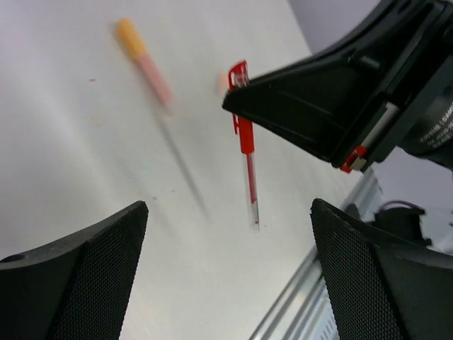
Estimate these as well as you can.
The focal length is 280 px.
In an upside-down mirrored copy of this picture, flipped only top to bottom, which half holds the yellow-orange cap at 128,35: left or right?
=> left
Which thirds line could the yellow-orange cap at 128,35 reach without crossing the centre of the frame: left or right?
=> left
